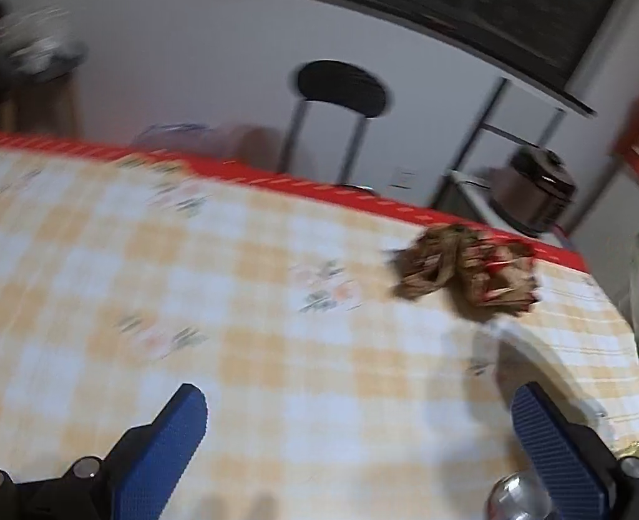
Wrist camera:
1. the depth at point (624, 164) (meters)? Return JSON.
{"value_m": 1.346}
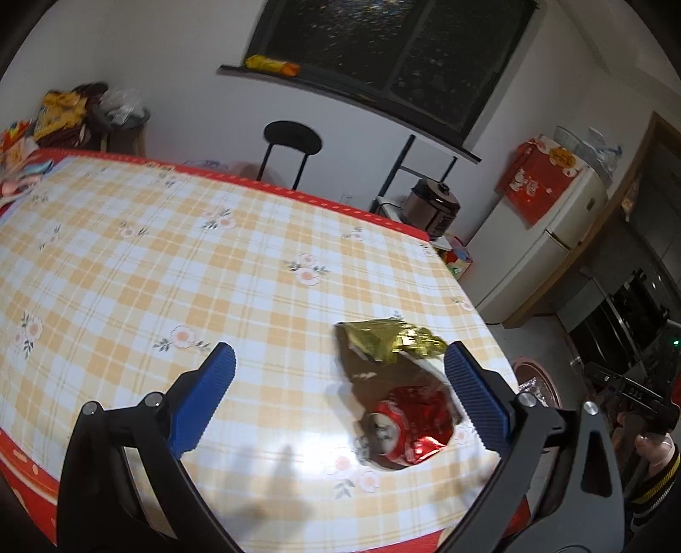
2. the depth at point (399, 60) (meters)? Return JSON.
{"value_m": 1.039}
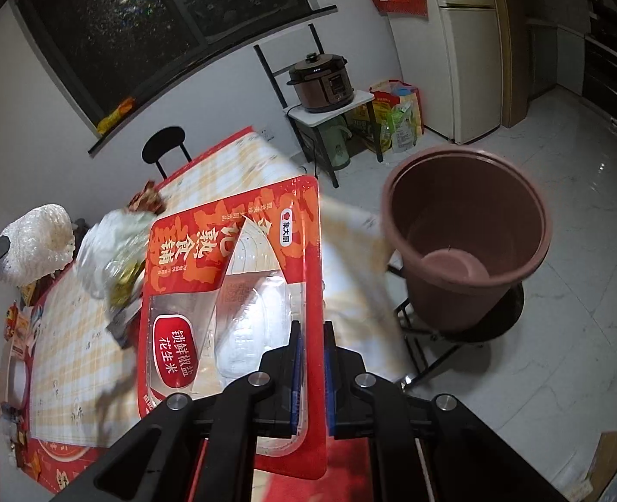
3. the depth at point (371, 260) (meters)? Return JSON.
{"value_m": 0.353}
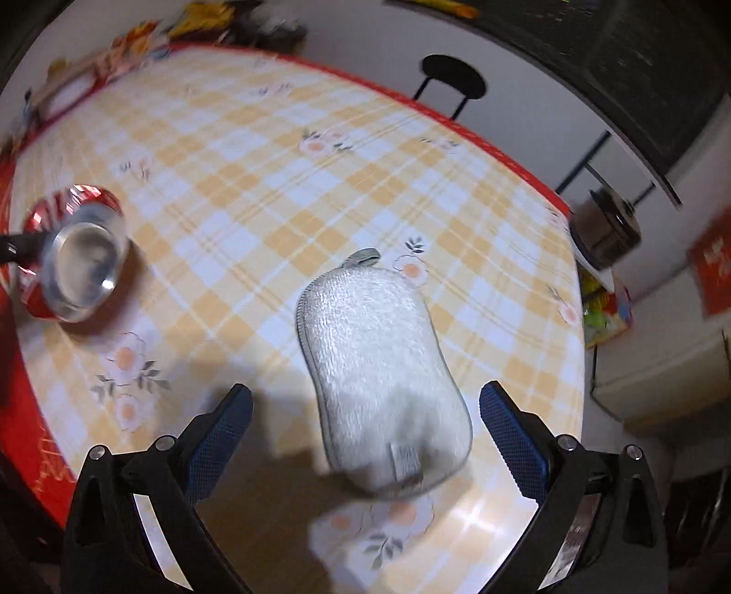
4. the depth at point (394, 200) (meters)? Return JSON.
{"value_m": 0.261}
